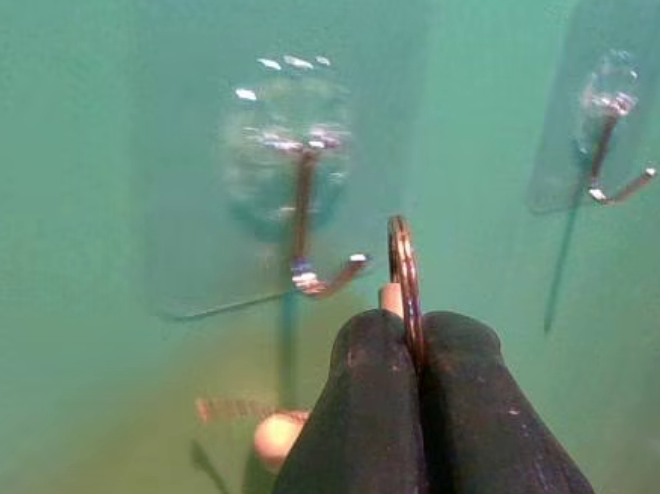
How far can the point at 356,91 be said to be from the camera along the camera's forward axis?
0.375ft

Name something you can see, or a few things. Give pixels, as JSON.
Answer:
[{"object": "key ring", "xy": [401, 264]}, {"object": "pale tag", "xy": [278, 437]}]

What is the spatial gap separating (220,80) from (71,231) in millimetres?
32

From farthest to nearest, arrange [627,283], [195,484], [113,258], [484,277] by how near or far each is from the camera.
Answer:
[627,283] > [484,277] > [195,484] > [113,258]

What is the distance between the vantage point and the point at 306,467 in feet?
0.212

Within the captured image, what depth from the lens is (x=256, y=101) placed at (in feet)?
0.338

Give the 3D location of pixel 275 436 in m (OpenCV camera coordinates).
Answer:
(-0.011, 0.039, 0.123)

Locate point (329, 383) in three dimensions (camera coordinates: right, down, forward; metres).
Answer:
(0.000, 0.019, 0.086)

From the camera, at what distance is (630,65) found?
168 mm

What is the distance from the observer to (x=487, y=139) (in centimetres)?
14.4

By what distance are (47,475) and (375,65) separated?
92 mm

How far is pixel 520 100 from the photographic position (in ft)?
0.478

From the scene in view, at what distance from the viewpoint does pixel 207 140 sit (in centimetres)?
10.0

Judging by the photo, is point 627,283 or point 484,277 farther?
point 627,283

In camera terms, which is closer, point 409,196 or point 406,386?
point 406,386

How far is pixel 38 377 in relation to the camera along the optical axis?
0.097 meters

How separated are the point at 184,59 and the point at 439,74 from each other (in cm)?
5.5

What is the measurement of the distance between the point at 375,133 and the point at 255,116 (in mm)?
27
